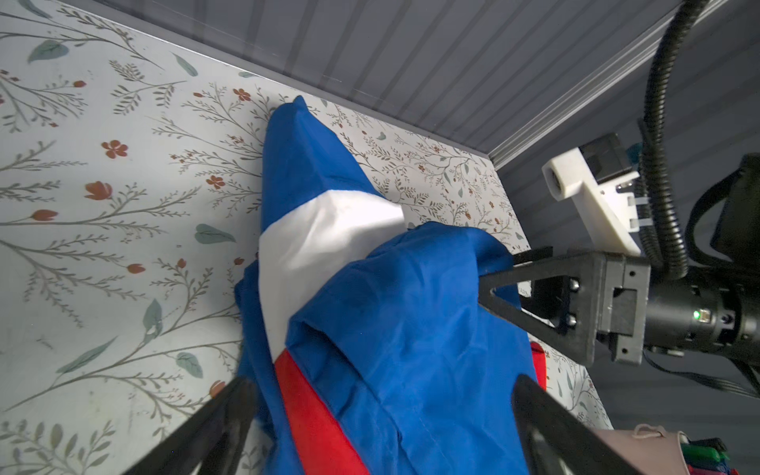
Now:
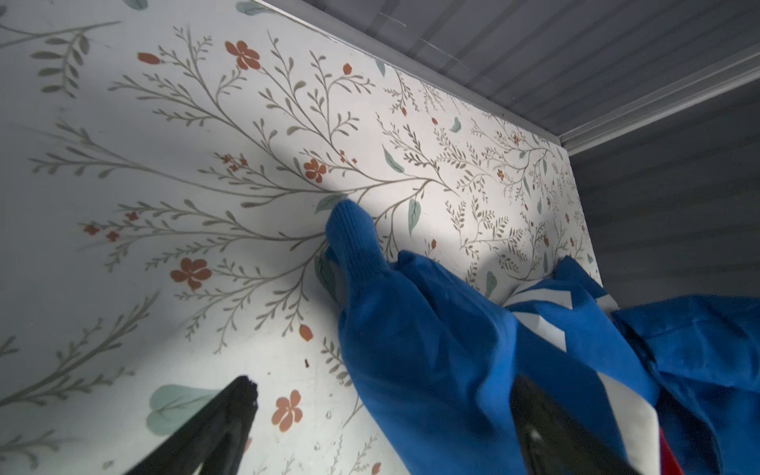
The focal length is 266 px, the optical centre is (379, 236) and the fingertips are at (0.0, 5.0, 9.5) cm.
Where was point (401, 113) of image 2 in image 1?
[339, 126]
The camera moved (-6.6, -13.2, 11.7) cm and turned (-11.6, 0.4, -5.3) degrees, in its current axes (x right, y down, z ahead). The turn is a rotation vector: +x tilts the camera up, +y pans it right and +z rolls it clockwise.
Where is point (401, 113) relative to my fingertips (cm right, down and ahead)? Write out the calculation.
In image 1: (339, 126)
Lens distortion: small, but non-square pixels can throw off triangulation
Depth by eye ~ 24.5 cm
Right of the camera ~ 2.1 cm
Down from the camera ~ -10.6 cm
From the fingertips = (right, down, depth) - fingertips = (2.1, -10.6, 24.5) - (0.0, 5.0, 9.5) = (2.1, -15.6, 15.0) cm
Between the fingers? no
